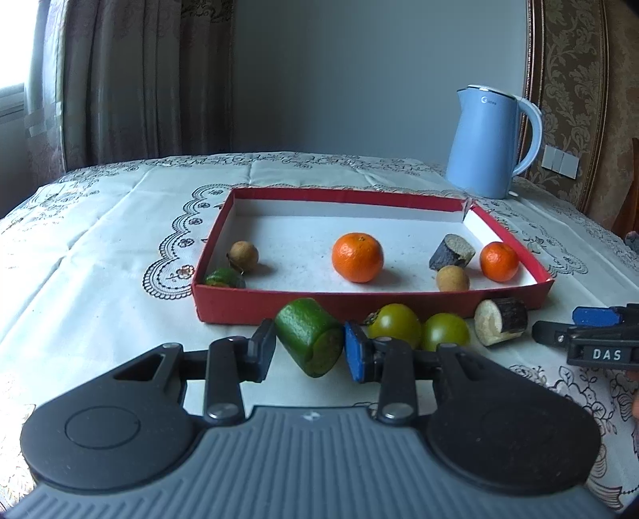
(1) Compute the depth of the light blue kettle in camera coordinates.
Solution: 20.0 inches
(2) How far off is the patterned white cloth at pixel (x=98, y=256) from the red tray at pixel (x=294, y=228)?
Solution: 8.6 inches
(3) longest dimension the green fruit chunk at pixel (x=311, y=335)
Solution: 1.5 inches
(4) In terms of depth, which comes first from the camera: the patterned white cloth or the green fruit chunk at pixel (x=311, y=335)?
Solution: The green fruit chunk
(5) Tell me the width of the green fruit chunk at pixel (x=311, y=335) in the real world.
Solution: 1.1 inches
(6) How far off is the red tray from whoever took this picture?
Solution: 12.9 inches
